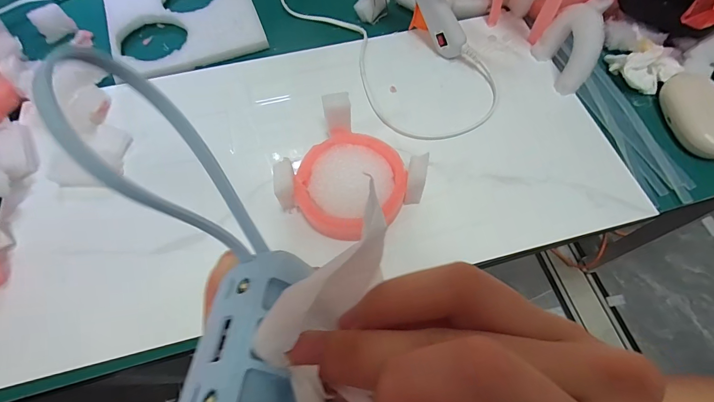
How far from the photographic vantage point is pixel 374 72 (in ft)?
1.35

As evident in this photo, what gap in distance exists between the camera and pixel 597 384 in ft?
0.27

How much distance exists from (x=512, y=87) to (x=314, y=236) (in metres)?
0.27

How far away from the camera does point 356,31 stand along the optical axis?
443 millimetres

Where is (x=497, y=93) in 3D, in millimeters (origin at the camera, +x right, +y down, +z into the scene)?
(155, -118, 390)

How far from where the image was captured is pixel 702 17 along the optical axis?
34.0 centimetres

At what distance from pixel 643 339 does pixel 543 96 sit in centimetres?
95.0

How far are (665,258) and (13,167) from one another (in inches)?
57.65

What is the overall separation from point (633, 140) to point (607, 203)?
0.08 meters

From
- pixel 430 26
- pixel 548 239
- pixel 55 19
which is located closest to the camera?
pixel 548 239

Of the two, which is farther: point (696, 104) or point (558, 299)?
point (558, 299)

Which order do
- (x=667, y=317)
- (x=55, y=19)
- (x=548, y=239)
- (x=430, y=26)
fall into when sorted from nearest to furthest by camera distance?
(x=548, y=239) → (x=430, y=26) → (x=55, y=19) → (x=667, y=317)

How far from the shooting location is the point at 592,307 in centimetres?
101.7

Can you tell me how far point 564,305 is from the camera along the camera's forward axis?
1.01 meters

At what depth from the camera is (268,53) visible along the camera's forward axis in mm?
439

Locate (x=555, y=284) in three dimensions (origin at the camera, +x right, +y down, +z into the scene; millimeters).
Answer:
(585, 245, 1045)

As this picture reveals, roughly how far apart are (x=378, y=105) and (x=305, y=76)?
9.5cm

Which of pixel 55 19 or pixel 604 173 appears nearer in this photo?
pixel 604 173

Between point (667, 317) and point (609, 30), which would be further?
point (667, 317)

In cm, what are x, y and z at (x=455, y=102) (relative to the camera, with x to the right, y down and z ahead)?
(10.8, -10.8, 38.7)

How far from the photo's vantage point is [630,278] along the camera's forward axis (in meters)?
1.04

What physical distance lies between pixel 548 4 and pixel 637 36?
113 millimetres

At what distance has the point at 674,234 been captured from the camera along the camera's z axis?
3.594 ft
